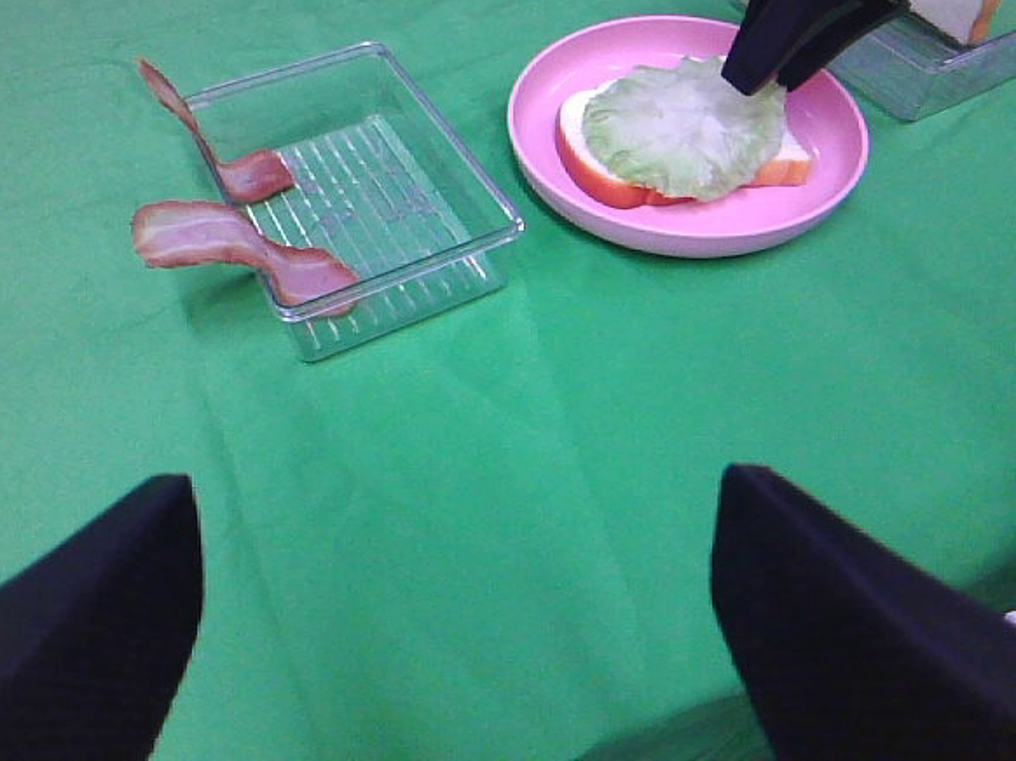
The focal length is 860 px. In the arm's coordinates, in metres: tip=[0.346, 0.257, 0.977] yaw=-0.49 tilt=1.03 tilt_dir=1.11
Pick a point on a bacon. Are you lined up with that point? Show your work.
Bacon: pixel (175, 233)
Spot straight below the gripper: below the picture
Error right in the picture ~ -0.134 m
Error up in the picture ~ 0.228 m
Picture right, in the arm's axes = (cos(yaw), sin(yaw)) = (cos(-0.49), sin(-0.49)) = (0.882, -0.471)
Picture up, in the arm's axes = (-sin(yaw), cos(yaw)) = (0.471, 0.882)
Move = error right * picture right + error up * picture up = -0.134 * (0.882, -0.471) + 0.228 * (0.471, 0.882) = (-0.011, 0.264) m
Target = tip + move = (0.346, 0.257) + (-0.011, 0.264) = (0.335, 0.521) m
Length of the move = sqrt((-0.011)**2 + 0.264**2) = 0.264 m
Lined up (within 0.02 m)? 0.264 >= 0.02, so no
